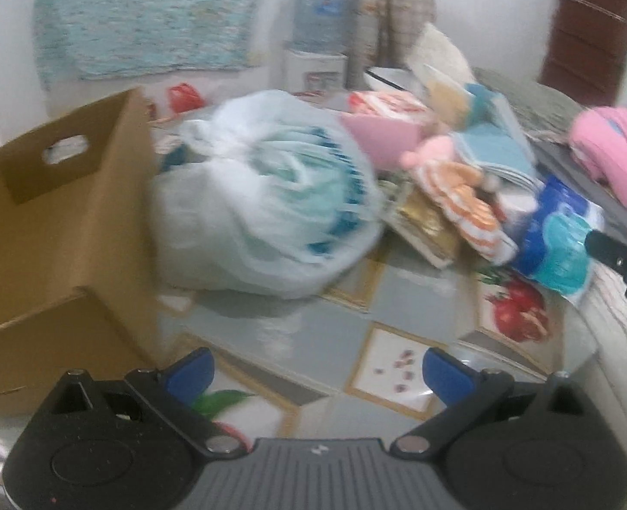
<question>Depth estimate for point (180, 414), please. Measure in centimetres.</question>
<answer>Point (180, 414) sits about 6.9 cm away.</answer>
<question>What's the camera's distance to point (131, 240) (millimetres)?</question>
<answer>Point (131, 240) sits about 223 mm away.</answer>
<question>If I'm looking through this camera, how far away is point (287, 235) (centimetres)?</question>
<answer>Somewhere near 23.4 cm.</answer>
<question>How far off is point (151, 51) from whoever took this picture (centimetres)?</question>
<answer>It's 130.1 cm away.</answer>
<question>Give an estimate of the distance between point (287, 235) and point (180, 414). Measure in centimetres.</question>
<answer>Straight line: 17.4 cm.</answer>
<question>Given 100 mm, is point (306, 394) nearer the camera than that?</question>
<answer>no</answer>
